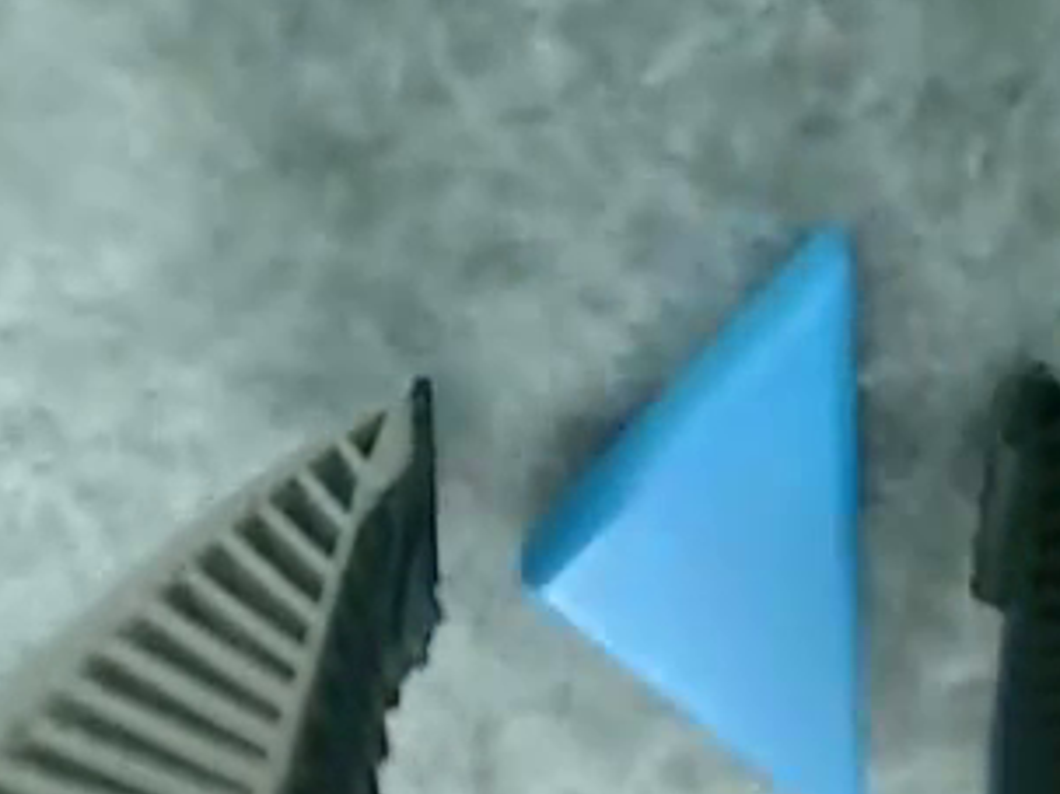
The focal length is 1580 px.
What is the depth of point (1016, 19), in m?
0.107
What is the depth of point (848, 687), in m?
0.122
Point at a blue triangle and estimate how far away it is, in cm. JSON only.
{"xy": [729, 529], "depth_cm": 11.5}
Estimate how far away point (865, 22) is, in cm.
10.7
